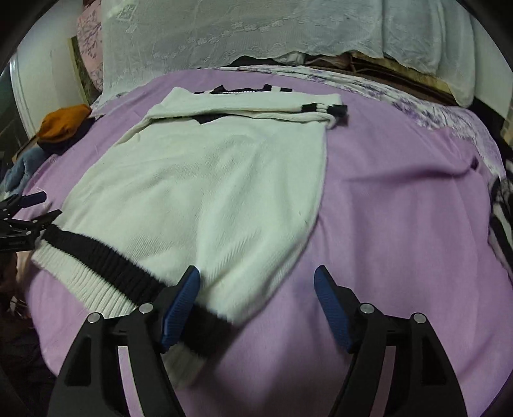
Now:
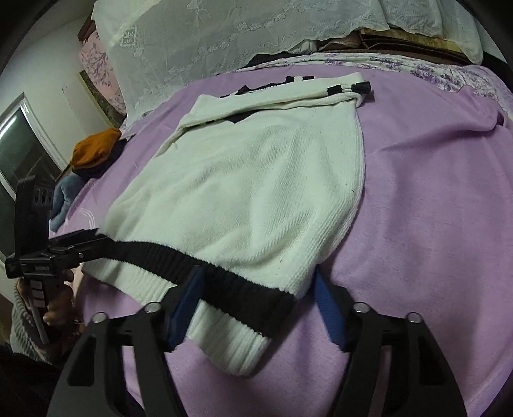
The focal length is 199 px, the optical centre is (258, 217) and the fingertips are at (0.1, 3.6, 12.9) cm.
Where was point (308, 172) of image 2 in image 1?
[262, 192]
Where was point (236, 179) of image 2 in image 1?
[188, 187]
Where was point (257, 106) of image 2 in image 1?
[227, 109]
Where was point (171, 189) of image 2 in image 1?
[123, 184]
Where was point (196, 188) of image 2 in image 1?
[148, 189]
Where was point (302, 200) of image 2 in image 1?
[251, 223]
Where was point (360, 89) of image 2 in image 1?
[335, 112]
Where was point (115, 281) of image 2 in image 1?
[60, 276]
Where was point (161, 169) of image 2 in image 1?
[118, 160]
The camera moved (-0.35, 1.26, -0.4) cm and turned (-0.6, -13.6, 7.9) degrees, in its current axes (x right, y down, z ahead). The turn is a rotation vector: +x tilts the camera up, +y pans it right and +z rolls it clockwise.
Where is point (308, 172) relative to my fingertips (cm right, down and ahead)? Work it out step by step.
In image 1: (262, 192)
Lens distortion: too large to triangulate
Depth by eye ≈ 15.4 cm
Right of the camera ≈ 4.0 cm
Down from the camera ≈ -3.7 cm
Offset = (right, down, depth) - fingertips = (4.0, -3.7, 15.4) - (0.1, 3.6, 12.9) = (3.9, -7.3, 2.5) cm
Between the fingers? no
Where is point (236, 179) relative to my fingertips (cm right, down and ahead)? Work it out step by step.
In image 1: (188, 187)
Lens distortion: small
Without the rotation = (188, 187) rotated by (0.6, 13.6, -7.9) degrees = (234, 193)
Parallax in y = 193 - 179 = 14 px
Pixels from centre = 193 - 217 = -24 px
Depth = (focal length * move down - pixels from centre * move ahead) / parallax = (199 * 1.26 - (-24) * (-0.4)) / 14 = (250.74 - 9.6) / 14 = 241.14 / 14 = 17.2 cm
Right of the camera = (x - centre x) * depth / focal length = (236 - 258) * 17.2 / 199 = -1.9 cm
Down from the camera = (y - centre y) * depth / focal length = (179 - 217) * 17.2 / 199 = -3.3 cm
Offset = (right, down, depth) - fingertips = (-1.9, -3.3, 17.2) - (0.1, 3.6, 12.9) = (-2.0, -6.9, 4.3) cm
Between the fingers? no
